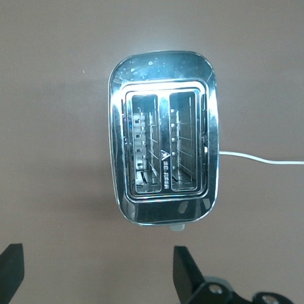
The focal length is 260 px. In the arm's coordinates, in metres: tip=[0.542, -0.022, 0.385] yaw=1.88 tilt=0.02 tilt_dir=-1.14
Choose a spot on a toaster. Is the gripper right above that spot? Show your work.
Toaster: pixel (163, 138)
Spot straight below the gripper: (112, 182)
Offset right in the picture ≈ 0.074 m
Offset up in the picture ≈ 0.064 m
Picture right, in the arm's axes = (cos(yaw), sin(yaw)) = (cos(1.88), sin(1.88)) = (-0.304, 0.953)
Picture up, in the arm's axes = (-sin(yaw), cos(yaw)) = (-0.953, -0.304)
Move = offset right · picture right + offset up · picture up = 0.074 · (-0.304, 0.953) + 0.064 · (-0.953, -0.304) = (-0.083, 0.051) m
Target = tip + move = (0.542, -0.022) + (-0.083, 0.051) = (0.459, 0.029) m
Distance to move = √((-0.083)² + 0.051²) = 0.097 m
Lined up (within 0.02 m)? 0.097 ≥ 0.02, so no
